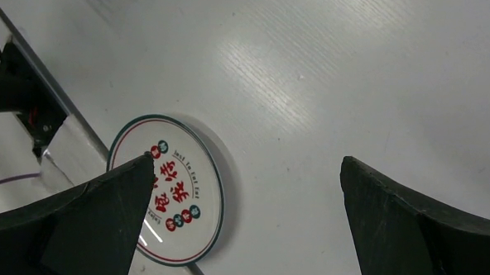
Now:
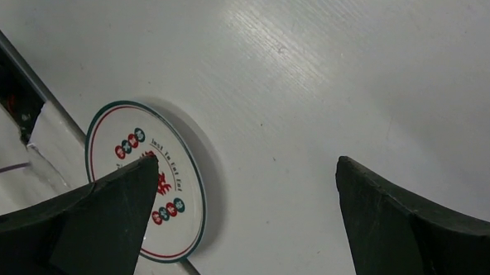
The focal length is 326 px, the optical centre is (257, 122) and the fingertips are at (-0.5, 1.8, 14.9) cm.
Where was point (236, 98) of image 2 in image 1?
[257, 116]
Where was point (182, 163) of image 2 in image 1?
[203, 173]
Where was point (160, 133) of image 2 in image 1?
[184, 145]
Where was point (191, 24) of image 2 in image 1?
[223, 53]
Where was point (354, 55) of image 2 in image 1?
[360, 85]
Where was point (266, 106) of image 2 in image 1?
[284, 123]
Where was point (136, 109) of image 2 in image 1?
[164, 122]
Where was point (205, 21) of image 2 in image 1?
[236, 51]
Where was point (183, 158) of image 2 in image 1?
[205, 168]
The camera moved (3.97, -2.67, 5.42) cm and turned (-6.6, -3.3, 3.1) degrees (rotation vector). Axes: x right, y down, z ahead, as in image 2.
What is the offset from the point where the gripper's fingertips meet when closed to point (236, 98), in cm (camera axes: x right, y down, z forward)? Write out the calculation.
Match in image 1: (257, 116)
Lens distortion: small
With the camera's turn undone = (257, 116) rotated by (6.6, 3.3, -3.1) degrees = (275, 78)
Shift in x = 275 − 236 = 39 px
Pixels from centre = 275 − 257 = 18 px
Depth = (focal length × move right − pixels from centre × move ahead) / shift = (326 × 3.97 − 18 × 5.42) / 39 = (1294.22 − 97.56) / 39 = 1196.66 / 39 = 30.7 cm
Right of the camera = (x − centre x) × depth / focal length = (236 − 257) × 30.7 / 326 = -2.0 cm
Down from the camera = (y − centre y) × depth / focal length = (98 − 122) × 30.7 / 326 = -2.3 cm
Offset = (right, down, depth) − fingertips = (-2.0, -2.3, 30.7) − (-0.5, 1.8, 14.9) = (-1.5, -4.1, 15.8) cm
Would closing now pinch that exact spot? no
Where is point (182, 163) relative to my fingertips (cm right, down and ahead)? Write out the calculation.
Match in image 1: (203, 173)
Lens distortion: small
With the camera's turn undone = (203, 173) rotated by (6.6, 3.3, -3.1) degrees = (224, 137)
Shift in x = 224 − 182 = 42 px
Pixels from centre = 224 − 257 = -33 px
Depth = (focal length × move right − pixels from centre × move ahead) / shift = (326 × 3.97 − (-33) × 5.42) / 42 = (1294.22 − (-178.86)) / 42 = 1473.08 / 42 = 35.1 cm
Right of the camera = (x − centre x) × depth / focal length = (182 − 257) × 35.1 / 326 = -8.1 cm
Down from the camera = (y − centre y) × depth / focal length = (163 − 122) × 35.1 / 326 = 4.4 cm
Offset = (right, down, depth) − fingertips = (-8.1, 4.4, 35.1) − (-0.5, 1.8, 14.9) = (-7.6, 2.6, 20.2) cm
Would closing now pinch that exact spot? no
